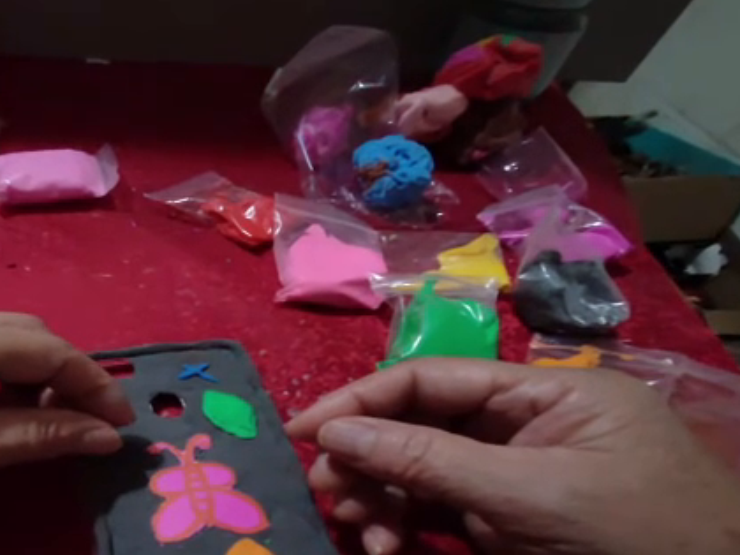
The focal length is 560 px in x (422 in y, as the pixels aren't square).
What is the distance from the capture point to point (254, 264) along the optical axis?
0.954 ft

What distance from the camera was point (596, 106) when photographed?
75.54 inches

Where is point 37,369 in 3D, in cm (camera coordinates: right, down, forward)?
(-8.6, 2.8, 13.1)

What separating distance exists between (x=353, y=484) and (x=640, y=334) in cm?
20.2

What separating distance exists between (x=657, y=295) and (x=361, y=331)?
15.8 centimetres

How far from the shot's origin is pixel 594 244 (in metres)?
0.346

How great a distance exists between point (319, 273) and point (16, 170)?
0.181 metres

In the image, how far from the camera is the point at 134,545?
0.140 meters

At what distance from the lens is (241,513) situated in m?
0.160

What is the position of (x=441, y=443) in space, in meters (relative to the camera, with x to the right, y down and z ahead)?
(0.019, 0.053, 0.140)

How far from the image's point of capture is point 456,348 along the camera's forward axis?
23.9 cm

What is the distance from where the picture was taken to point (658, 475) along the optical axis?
0.131m

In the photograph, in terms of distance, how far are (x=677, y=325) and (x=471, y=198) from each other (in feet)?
0.458

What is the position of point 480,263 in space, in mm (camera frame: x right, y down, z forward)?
(51, -6, 325)

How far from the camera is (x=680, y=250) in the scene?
1.716 m

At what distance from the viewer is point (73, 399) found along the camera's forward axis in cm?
14.6
